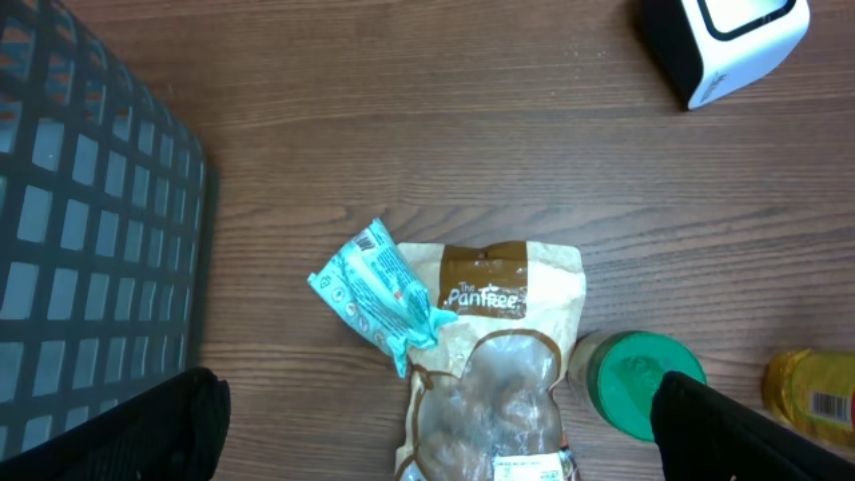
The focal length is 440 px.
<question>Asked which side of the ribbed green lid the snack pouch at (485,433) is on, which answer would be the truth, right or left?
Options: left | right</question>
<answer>left</answer>
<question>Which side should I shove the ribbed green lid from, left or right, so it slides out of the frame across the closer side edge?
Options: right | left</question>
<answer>left</answer>
